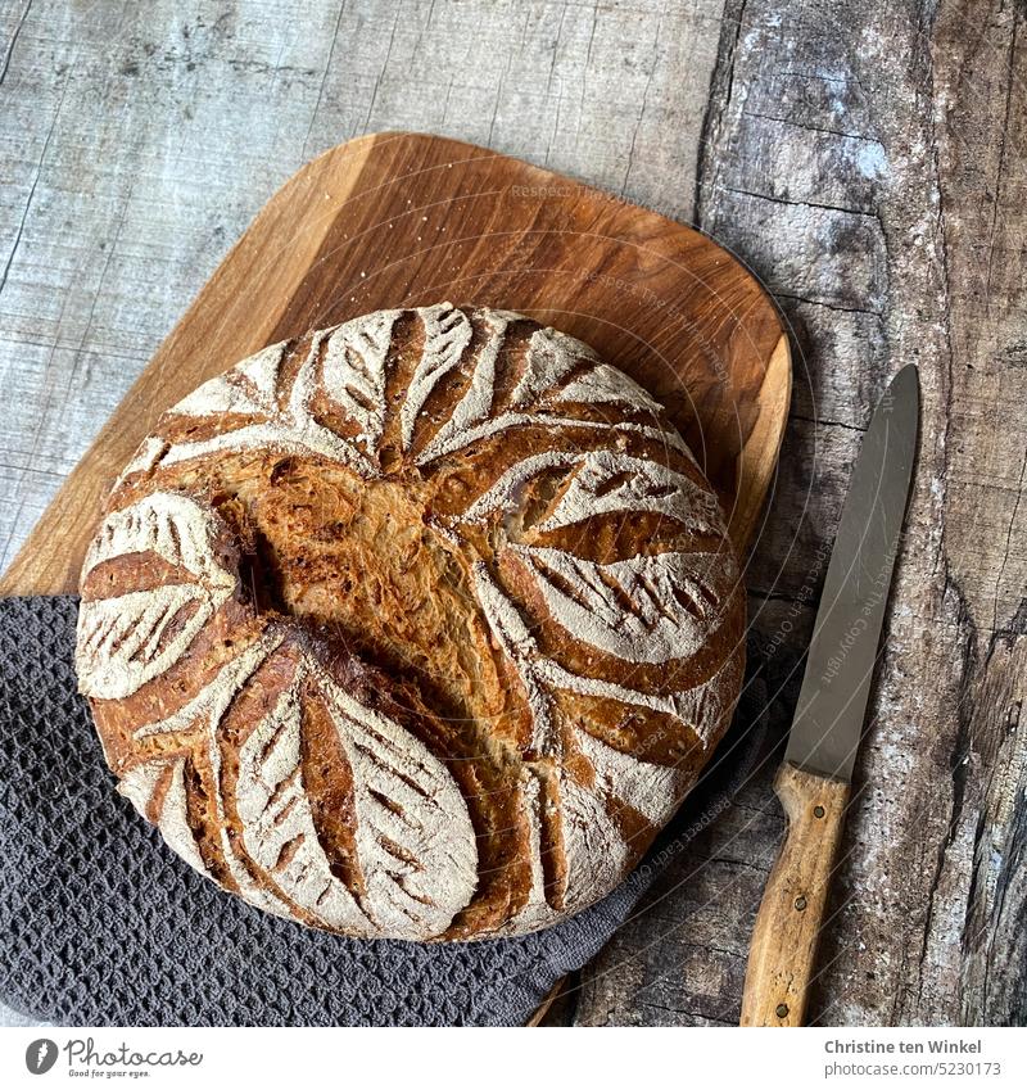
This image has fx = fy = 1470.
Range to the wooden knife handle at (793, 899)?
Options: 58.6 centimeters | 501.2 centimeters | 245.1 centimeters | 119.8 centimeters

58.6 centimeters

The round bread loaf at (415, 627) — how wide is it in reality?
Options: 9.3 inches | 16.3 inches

9.3 inches

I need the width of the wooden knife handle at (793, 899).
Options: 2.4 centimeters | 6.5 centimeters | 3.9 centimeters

2.4 centimeters

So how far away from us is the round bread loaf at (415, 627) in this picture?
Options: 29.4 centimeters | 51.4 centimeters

51.4 centimeters

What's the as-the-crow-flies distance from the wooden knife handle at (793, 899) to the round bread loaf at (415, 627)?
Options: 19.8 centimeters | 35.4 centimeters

19.8 centimeters

